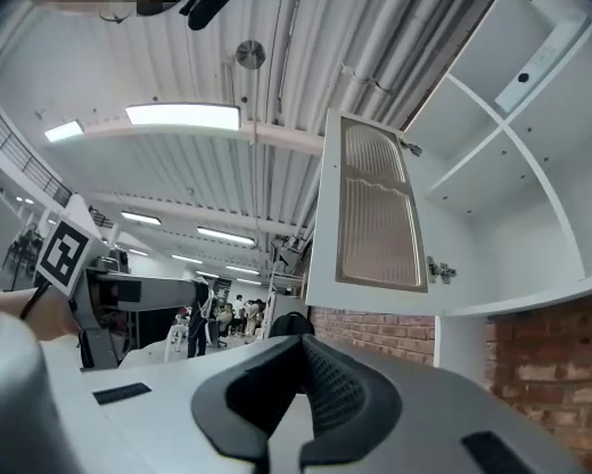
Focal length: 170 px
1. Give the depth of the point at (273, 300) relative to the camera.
2.53 meters
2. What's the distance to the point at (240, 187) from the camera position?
2.77 meters
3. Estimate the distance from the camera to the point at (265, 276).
4.71 meters
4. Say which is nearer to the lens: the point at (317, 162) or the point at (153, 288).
The point at (153, 288)
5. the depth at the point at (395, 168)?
0.45 meters
